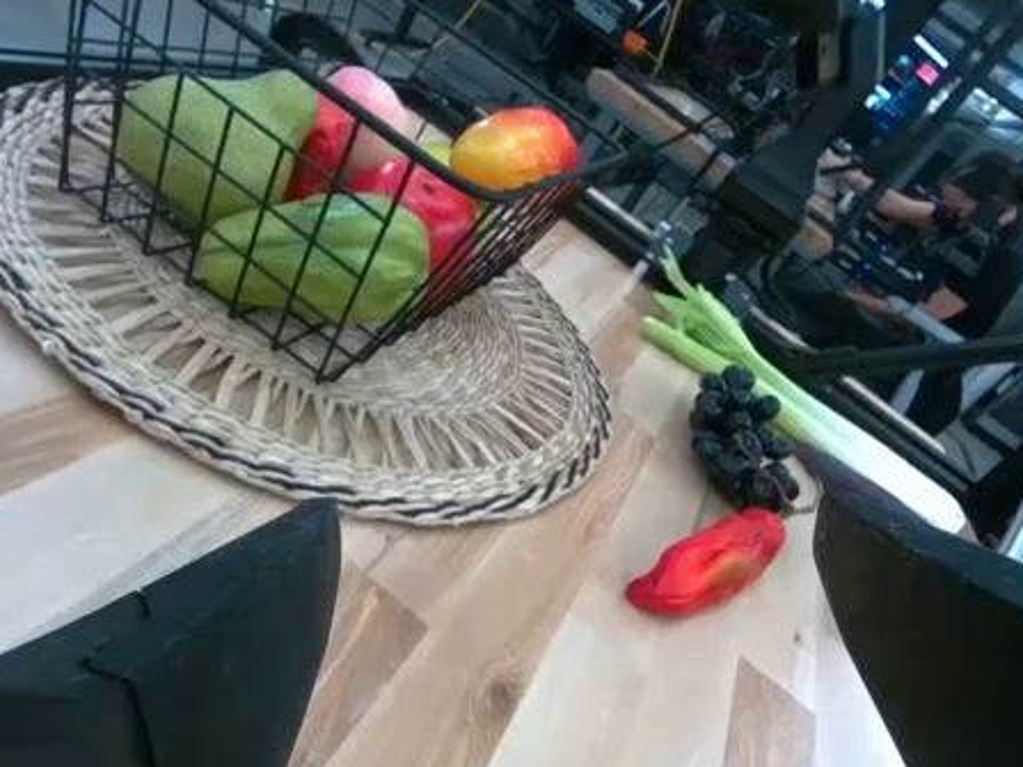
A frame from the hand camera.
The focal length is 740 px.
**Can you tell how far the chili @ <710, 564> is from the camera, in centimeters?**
36.1 cm

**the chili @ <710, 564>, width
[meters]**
0.038 m

